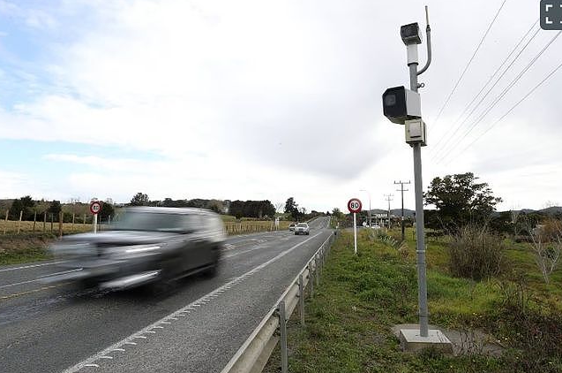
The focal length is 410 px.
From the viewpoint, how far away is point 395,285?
1074 centimetres

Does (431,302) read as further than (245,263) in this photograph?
No

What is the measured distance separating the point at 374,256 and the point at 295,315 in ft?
40.1

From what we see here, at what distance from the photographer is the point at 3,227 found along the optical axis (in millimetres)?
27453

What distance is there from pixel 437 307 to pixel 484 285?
5.22m

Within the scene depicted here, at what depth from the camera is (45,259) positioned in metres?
17.2

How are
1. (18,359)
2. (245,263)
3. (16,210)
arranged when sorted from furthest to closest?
(16,210), (245,263), (18,359)

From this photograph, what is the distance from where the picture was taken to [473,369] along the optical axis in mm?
4726

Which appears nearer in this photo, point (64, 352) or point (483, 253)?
point (64, 352)

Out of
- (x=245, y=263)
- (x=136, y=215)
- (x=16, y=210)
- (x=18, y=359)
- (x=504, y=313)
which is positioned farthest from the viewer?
(x=16, y=210)

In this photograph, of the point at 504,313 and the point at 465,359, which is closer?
the point at 465,359

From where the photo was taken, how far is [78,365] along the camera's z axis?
472 cm

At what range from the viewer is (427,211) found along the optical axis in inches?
2286

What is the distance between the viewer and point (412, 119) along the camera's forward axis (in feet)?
19.1

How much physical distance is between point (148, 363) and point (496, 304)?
24.1 ft

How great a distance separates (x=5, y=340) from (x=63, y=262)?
9.10 feet

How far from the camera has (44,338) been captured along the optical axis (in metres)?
5.73

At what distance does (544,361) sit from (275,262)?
38.9 feet

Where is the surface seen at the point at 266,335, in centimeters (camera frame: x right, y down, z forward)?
(-13, 141, 384)

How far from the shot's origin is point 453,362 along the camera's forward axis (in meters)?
5.03

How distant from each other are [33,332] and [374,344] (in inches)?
197

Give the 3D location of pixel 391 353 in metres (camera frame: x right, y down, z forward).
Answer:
(1.48, 2.25, 5.43)

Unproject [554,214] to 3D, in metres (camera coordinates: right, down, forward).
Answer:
(43.36, 4.43, 64.00)
